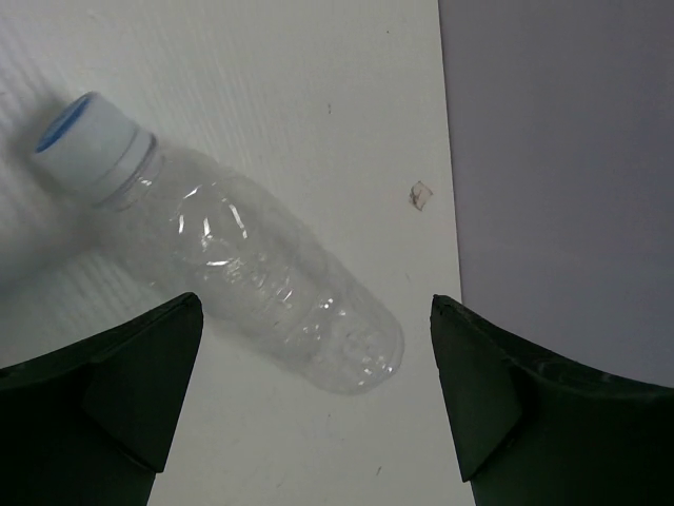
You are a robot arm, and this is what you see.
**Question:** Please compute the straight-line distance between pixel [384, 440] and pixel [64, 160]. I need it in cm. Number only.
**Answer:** 35.6

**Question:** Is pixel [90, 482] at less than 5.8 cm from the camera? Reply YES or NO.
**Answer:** NO

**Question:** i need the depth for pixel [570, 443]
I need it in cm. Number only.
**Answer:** 6.0

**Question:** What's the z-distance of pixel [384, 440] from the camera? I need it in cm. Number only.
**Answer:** 39.2

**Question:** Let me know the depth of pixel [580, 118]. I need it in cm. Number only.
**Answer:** 27.6

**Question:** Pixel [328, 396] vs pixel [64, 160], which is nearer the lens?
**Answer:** pixel [64, 160]

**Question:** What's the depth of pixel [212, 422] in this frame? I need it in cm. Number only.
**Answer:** 23.8

